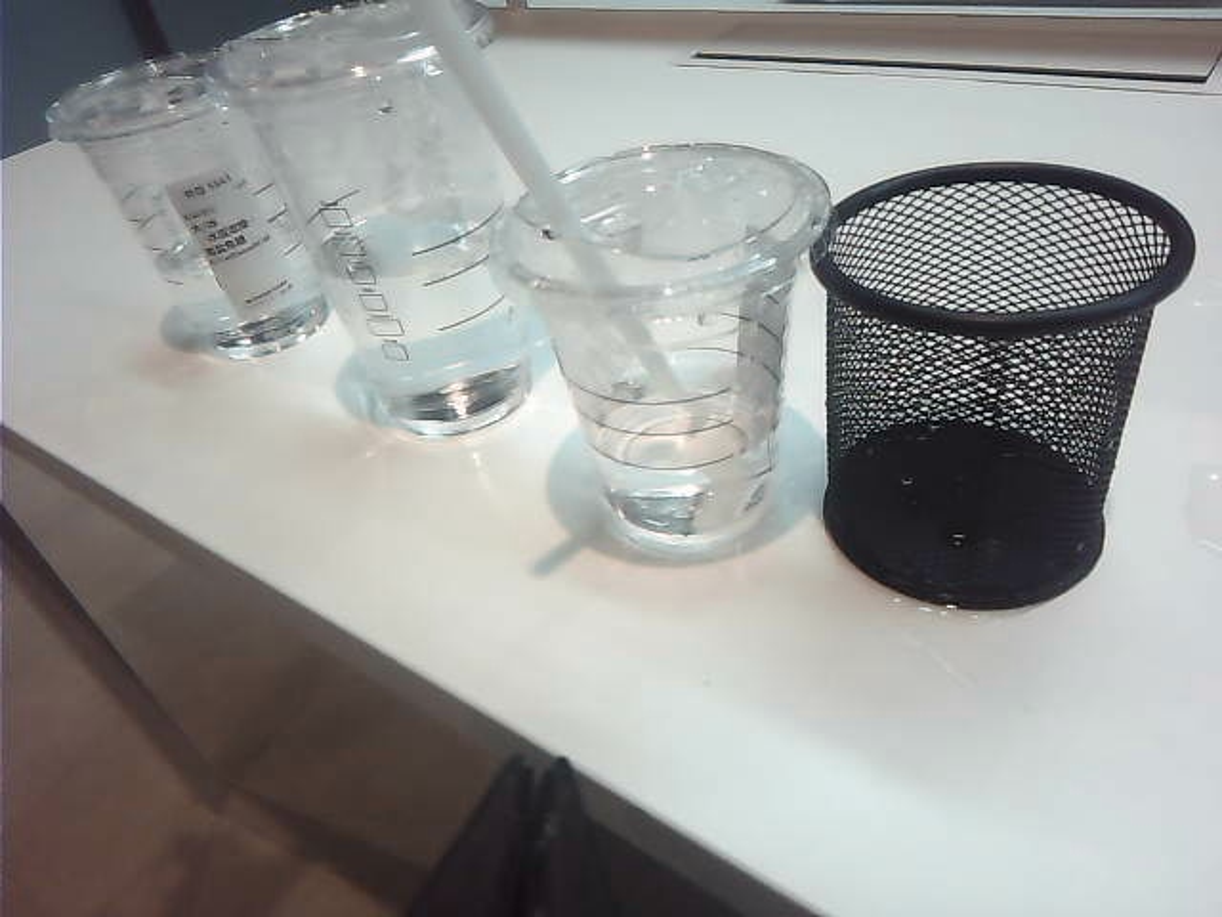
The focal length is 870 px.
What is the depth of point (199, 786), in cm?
112.4
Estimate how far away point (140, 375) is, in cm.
43.6
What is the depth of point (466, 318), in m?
0.33
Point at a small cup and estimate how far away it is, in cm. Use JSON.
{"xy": [701, 228], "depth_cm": 23.7}
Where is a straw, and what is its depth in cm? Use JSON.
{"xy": [575, 234], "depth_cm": 22.5}
